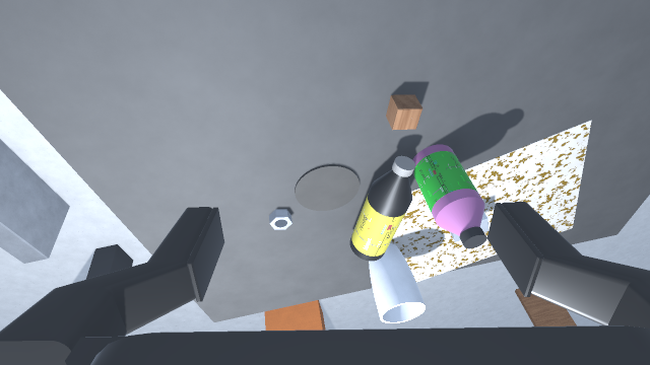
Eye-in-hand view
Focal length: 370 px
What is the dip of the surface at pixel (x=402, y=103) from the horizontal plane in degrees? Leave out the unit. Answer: 89
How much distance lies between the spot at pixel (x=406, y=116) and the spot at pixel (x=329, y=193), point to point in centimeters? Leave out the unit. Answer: 18
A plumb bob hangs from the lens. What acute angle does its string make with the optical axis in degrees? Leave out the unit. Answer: 47
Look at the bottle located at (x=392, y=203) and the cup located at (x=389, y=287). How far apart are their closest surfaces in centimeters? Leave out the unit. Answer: 4
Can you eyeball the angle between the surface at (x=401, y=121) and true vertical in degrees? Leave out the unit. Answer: 89
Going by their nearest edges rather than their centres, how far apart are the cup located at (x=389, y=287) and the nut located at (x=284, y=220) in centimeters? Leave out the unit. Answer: 20
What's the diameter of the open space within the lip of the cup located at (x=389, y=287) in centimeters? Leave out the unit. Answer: 7
